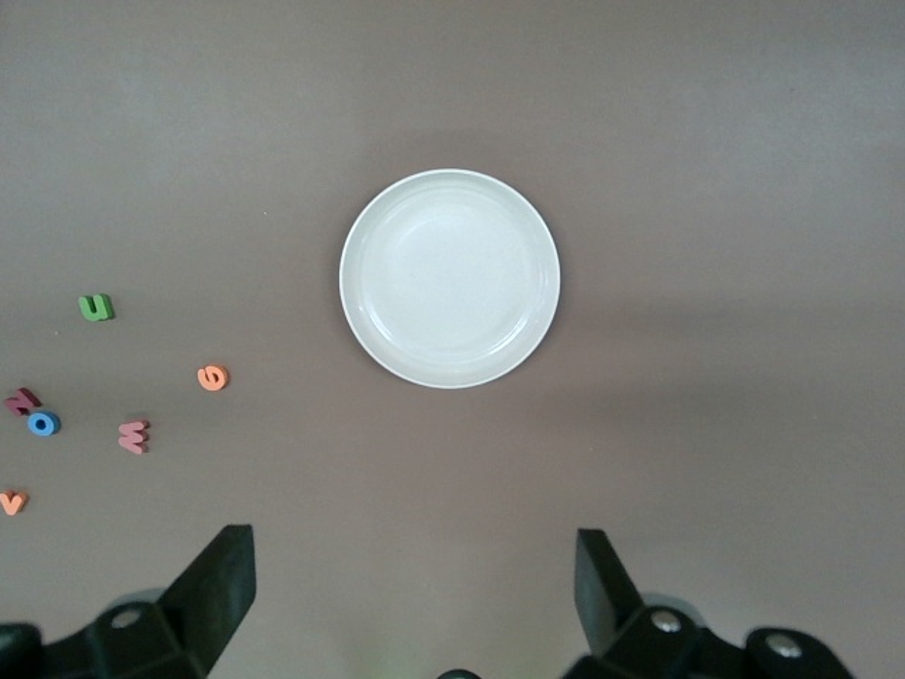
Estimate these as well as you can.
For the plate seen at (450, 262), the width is 20 centimeters.
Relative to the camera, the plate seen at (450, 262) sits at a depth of 51 centimeters.
